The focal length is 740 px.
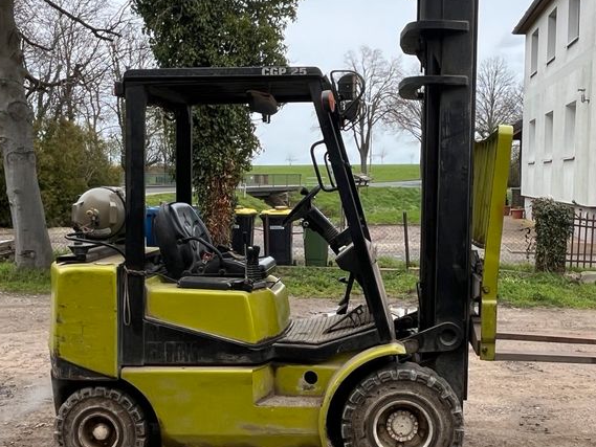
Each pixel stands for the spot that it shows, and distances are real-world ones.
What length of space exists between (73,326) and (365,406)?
1.73 meters

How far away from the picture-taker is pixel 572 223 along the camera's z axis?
39.6 ft

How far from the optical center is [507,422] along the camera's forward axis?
536 centimetres

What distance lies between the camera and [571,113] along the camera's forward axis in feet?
61.7

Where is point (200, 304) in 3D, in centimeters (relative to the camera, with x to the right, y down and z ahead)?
(-55, 46, 424)

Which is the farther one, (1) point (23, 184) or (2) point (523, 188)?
(2) point (523, 188)

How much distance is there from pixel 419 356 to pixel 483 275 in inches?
24.1

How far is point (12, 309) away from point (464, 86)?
8.33 metres

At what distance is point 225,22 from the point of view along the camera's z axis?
14.3m

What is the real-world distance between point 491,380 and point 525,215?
66.9 feet

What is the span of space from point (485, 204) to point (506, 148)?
0.55m

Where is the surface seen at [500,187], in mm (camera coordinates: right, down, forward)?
(1124, -198, 4029)

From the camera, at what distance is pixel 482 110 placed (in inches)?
1853

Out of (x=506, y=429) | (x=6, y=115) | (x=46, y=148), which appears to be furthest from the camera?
(x=46, y=148)

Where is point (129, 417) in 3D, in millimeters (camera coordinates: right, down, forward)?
(-970, 1119, 4309)

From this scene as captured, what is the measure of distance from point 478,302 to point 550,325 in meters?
5.05

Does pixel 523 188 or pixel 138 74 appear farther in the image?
pixel 523 188

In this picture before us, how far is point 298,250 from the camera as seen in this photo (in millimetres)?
16651

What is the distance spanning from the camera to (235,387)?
13.6 feet

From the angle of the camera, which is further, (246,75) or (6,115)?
(6,115)

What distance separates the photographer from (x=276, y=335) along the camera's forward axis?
4.42 metres

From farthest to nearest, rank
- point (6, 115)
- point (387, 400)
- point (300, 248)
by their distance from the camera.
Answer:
point (300, 248) → point (6, 115) → point (387, 400)

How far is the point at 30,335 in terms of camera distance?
8845 mm
